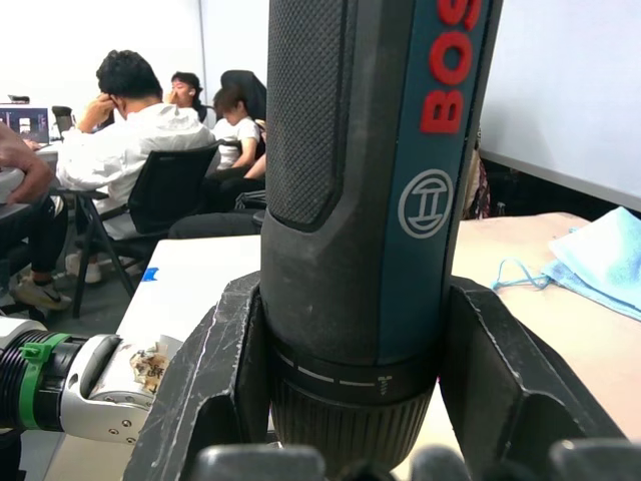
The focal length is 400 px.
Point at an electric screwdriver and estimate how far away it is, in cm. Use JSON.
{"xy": [377, 80], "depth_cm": 5.5}
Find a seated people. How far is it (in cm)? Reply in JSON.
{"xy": [107, 159], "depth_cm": 134.0}
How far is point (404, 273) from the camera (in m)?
0.065
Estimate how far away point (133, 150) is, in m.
1.366
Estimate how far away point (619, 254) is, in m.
0.535
